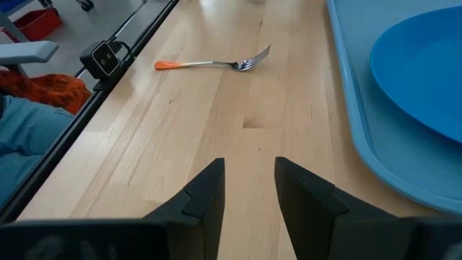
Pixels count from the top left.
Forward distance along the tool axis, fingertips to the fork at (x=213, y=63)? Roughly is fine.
28 cm

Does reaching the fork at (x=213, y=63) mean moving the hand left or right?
Left

